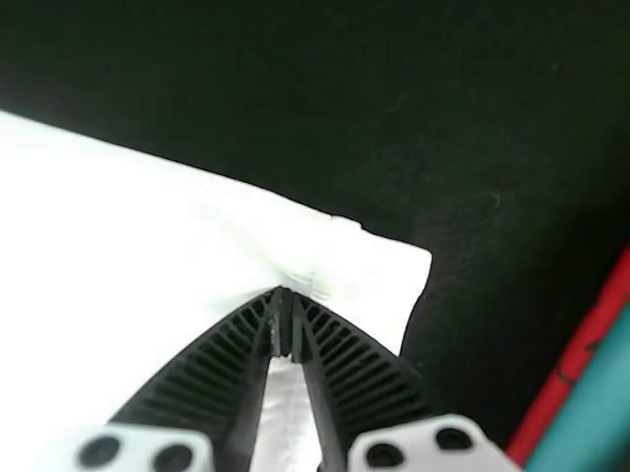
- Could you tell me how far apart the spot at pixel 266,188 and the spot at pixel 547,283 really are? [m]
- 0.080 m
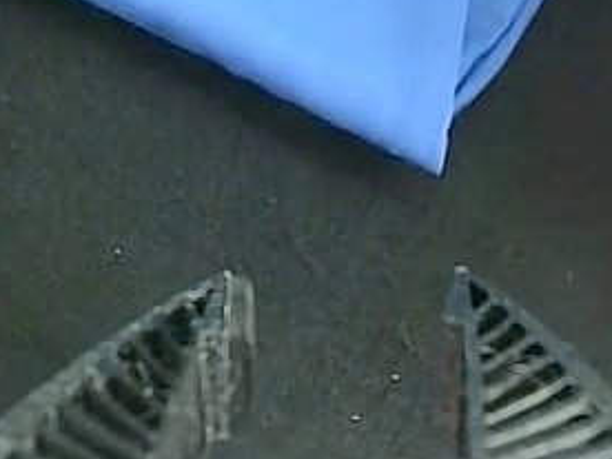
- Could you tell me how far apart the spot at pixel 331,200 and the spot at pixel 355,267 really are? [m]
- 0.019 m
